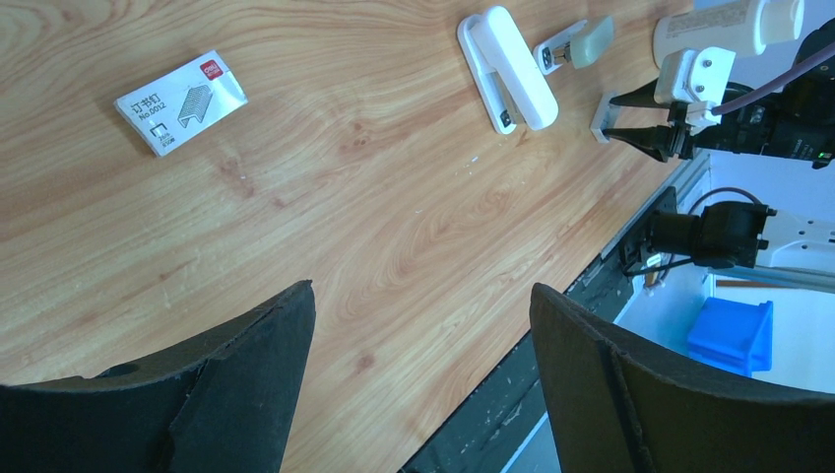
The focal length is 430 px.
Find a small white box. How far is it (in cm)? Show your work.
Location: (183, 102)
Opposite edges: (137, 129), (229, 70)
Apparent span = √((229 - 137)² + (129 - 70)²) = 109 px
Physical span ≈ 5.3 cm
Distance = focal length · physical span / apparent span = 430 · 5.3 / 109 = 20.9 cm
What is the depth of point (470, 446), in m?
0.431
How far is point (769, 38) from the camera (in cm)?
52.0
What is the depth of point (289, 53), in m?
0.260
